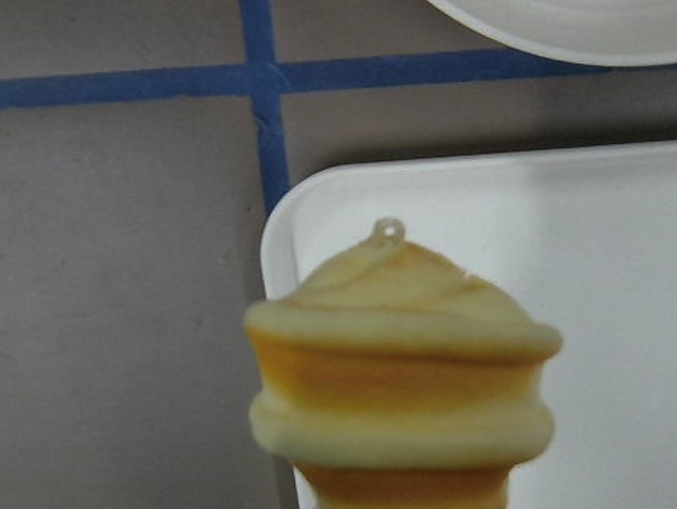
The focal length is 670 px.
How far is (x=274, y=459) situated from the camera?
28.9cm

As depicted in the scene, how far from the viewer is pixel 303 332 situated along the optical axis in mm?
133

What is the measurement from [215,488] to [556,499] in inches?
5.89

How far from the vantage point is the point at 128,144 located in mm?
239

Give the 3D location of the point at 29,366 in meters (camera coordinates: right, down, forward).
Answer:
(-0.128, 0.047, 0.277)

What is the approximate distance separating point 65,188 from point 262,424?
0.149 meters

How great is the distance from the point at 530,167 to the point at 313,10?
0.295 feet

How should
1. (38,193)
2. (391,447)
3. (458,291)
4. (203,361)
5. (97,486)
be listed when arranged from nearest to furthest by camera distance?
1. (391,447)
2. (458,291)
3. (38,193)
4. (203,361)
5. (97,486)

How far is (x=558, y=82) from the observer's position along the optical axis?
0.223 metres

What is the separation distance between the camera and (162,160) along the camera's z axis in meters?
0.241

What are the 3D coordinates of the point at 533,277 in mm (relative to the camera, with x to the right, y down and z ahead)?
(72, 9, 248)

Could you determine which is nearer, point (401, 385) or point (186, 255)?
point (401, 385)

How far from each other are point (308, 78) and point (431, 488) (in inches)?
5.68

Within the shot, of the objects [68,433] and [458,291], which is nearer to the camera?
[458,291]

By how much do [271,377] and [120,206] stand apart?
0.442 ft

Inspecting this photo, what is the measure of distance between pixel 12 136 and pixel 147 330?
87 mm

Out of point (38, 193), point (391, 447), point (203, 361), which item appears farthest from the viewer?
point (203, 361)

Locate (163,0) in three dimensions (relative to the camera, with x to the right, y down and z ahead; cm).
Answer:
(-5.7, -8.2, 22.0)

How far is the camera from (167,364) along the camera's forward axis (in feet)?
0.895

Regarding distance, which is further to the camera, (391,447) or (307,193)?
(307,193)

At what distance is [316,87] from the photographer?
0.228 m

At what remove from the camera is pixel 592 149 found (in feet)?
0.718

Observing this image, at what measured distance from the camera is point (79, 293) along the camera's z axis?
26.2 centimetres
